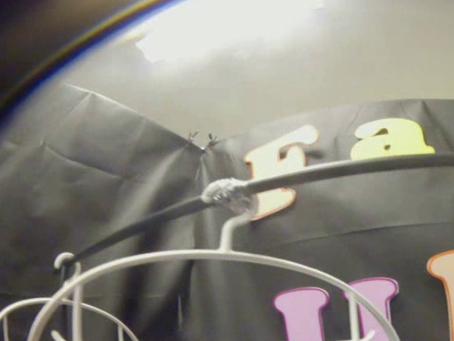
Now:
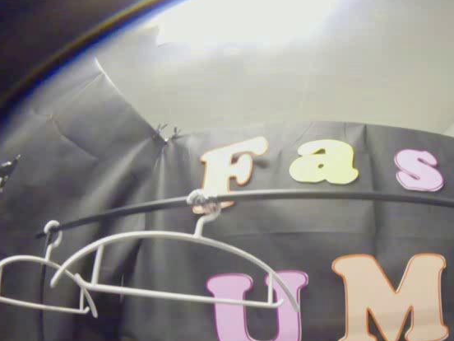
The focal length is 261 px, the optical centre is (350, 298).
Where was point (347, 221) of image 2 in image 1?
[436, 210]
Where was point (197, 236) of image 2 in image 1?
[224, 251]
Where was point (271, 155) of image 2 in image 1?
[325, 143]
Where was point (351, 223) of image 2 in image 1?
[441, 211]
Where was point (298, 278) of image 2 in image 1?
[386, 287]
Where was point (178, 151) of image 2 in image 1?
[219, 157]
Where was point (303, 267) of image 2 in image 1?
[389, 272]
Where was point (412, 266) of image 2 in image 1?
out of view
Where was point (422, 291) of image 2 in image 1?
out of view
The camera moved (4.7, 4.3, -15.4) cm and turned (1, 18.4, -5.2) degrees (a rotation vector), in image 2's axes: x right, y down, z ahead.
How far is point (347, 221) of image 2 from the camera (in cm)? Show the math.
Match in image 1: (436, 210)
Lens distortion: too large to triangulate
Depth by eye ≈ 78.7 cm
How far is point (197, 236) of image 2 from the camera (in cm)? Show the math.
Match in image 1: (224, 251)
Lens distortion: too large to triangulate
Depth by eye ≈ 32.9 cm
